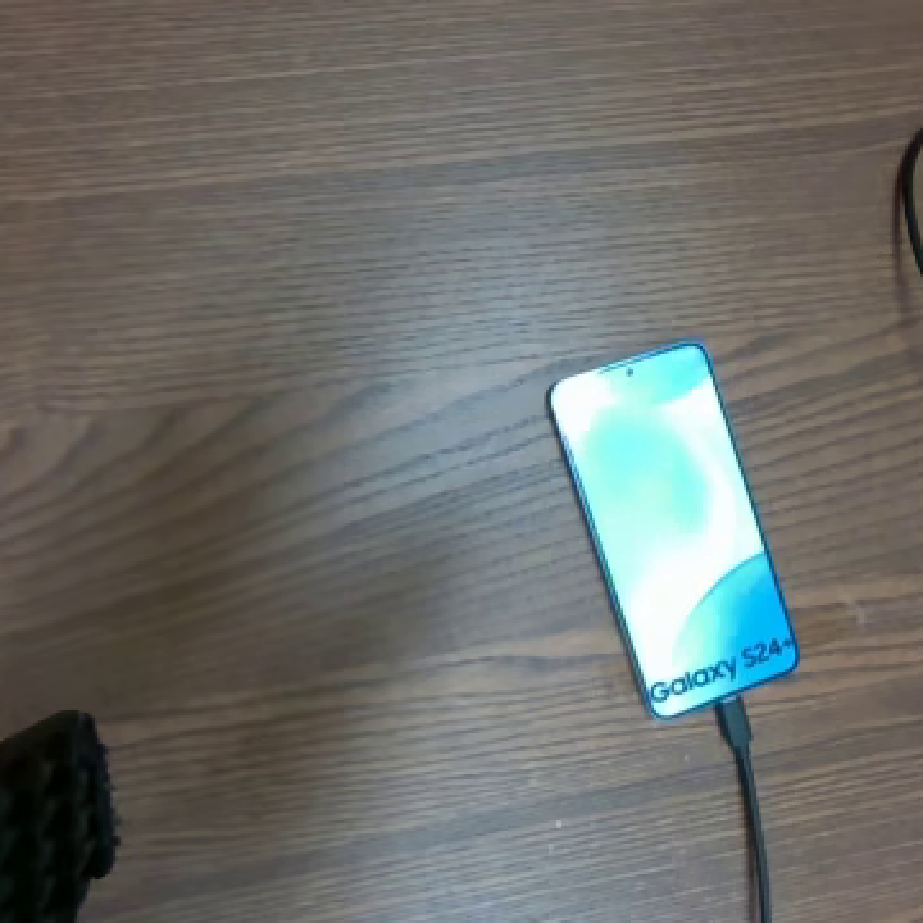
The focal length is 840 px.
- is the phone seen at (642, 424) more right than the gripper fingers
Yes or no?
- Yes
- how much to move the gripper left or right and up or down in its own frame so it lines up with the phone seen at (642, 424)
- Right: 5.8 centimeters, down: 7.5 centimeters
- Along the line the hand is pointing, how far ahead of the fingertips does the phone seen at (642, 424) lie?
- 26.8 centimeters
